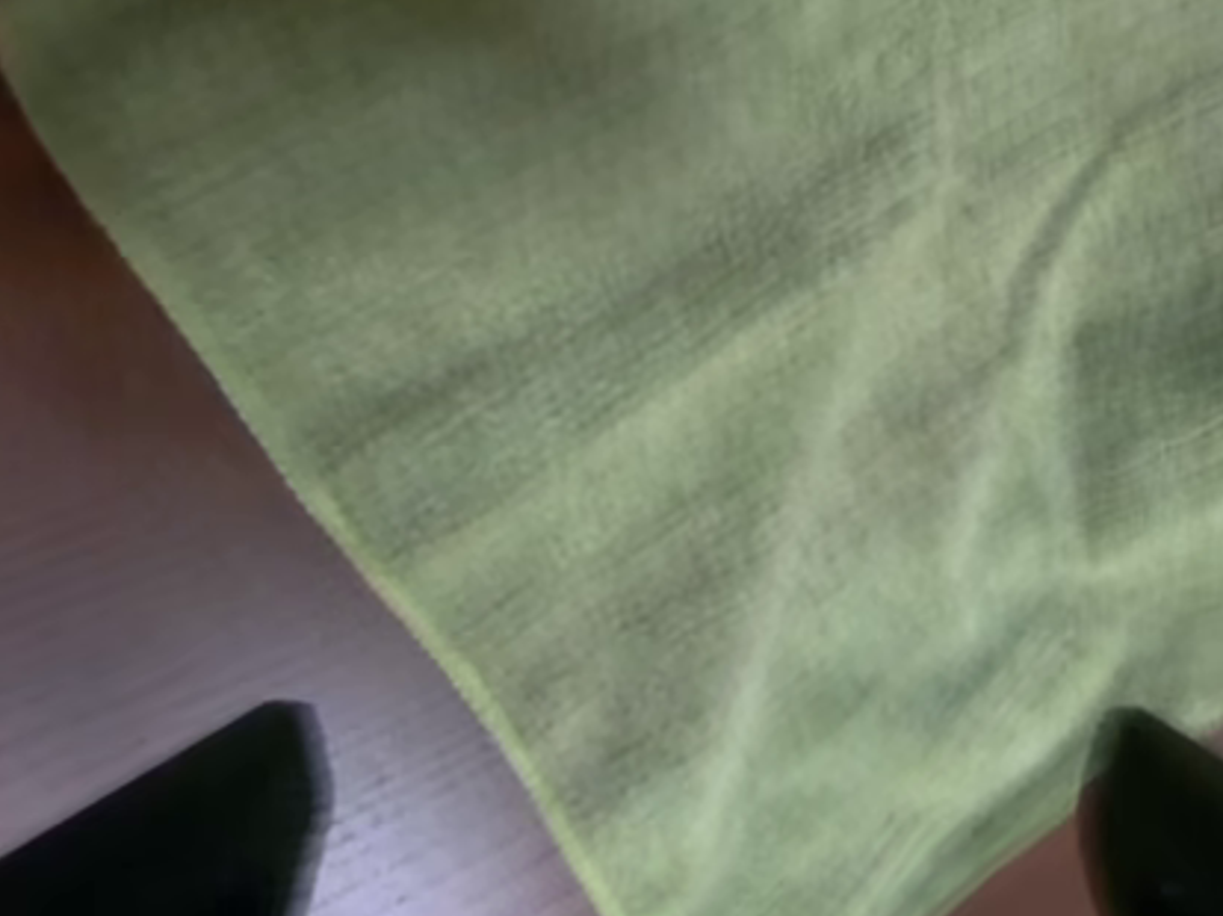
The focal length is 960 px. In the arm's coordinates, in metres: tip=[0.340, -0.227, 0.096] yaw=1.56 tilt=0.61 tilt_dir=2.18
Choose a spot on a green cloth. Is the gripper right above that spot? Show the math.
Green cloth: pixel (887, 291)
Where the gripper would land: (423, 526)
Error right in the picture ≈ 0.110 m
Error up in the picture ≈ 0.047 m
Picture right, in the arm's axes = (cos(yaw), sin(yaw)) = (cos(1.56), sin(1.56)) = (0.011, 1.000)
Picture up, in the arm's axes = (-sin(yaw), cos(yaw)) = (-1.000, 0.011)
Move = error right · picture right + error up · picture up = 0.110 · (0.011, 1.000) + 0.047 · (-1.000, 0.011) = (-0.046, 0.111) m
Target = tip + move = (0.340, -0.227) + (-0.046, 0.111) = (0.294, -0.116) m
Distance to move = √((-0.046)² + 0.111²) = 0.120 m
Lined up (within 0.02 m)? 0.120 ≥ 0.02, so no
